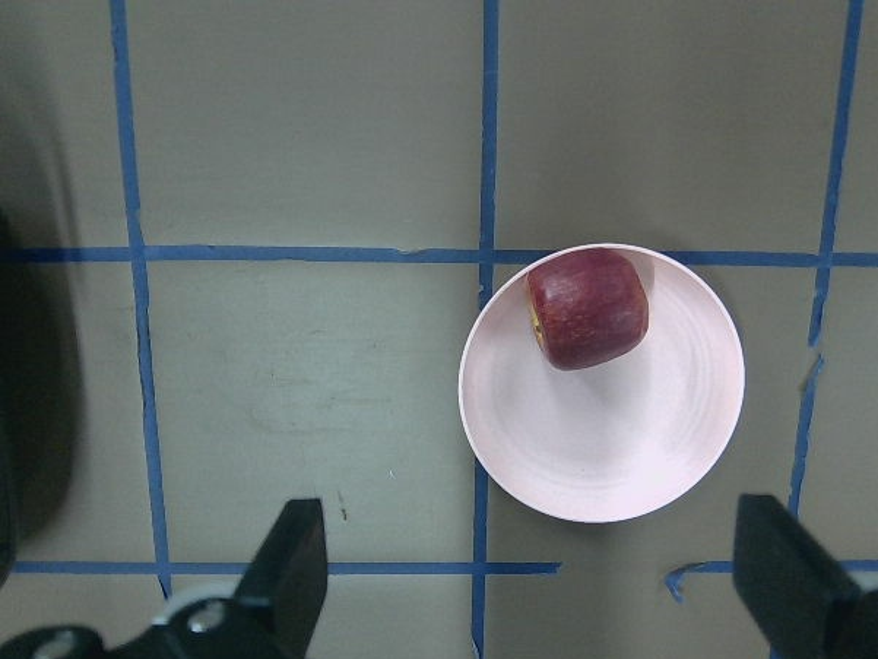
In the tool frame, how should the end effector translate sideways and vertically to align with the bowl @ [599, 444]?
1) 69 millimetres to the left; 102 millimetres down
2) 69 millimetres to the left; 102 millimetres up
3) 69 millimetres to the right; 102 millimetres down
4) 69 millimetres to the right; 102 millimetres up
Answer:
3
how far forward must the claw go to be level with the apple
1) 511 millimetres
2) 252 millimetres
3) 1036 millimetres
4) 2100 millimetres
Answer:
2
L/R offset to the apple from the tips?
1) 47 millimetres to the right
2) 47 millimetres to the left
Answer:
1
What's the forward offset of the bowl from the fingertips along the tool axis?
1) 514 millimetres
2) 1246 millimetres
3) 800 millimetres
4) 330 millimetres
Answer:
4
